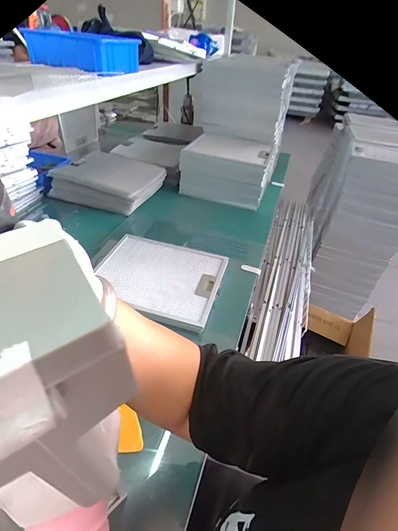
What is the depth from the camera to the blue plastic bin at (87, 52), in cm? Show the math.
Opposite edges: (27, 45), (138, 59)
Actual span across the view ≈ 28.7 cm
Span in pixels = √((138 − 27)² + (59 − 45)²) = 112 px
Focal length ≈ 300 px
Distance = focal length × actual span / span in pixels = 300 × 28.7 / 112 = 76.9 cm
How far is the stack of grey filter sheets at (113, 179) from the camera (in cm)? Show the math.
Opposite edges: (49, 171), (153, 194)
Actual span across the view ≈ 41.9 cm
Span in pixels = √((153 − 49)² + (194 − 171)²) = 107 px
Distance = focal length × actual span / span in pixels = 300 × 41.9 / 107 = 117.5 cm
